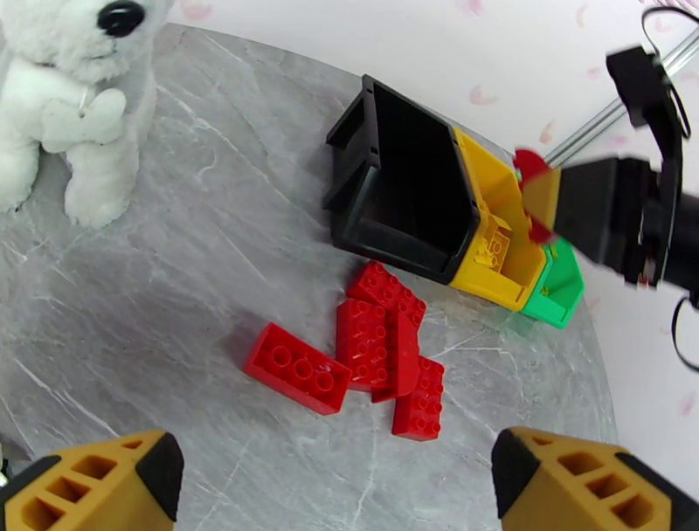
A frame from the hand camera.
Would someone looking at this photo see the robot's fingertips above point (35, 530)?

Yes.

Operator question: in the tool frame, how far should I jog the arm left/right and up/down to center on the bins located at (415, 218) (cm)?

The gripper should go 8.1 centimeters right and 3.9 centimeters down.

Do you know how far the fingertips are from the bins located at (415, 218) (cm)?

The bins lie roughly 31.9 centimeters from the fingertips.

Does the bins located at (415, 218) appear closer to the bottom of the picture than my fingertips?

No.

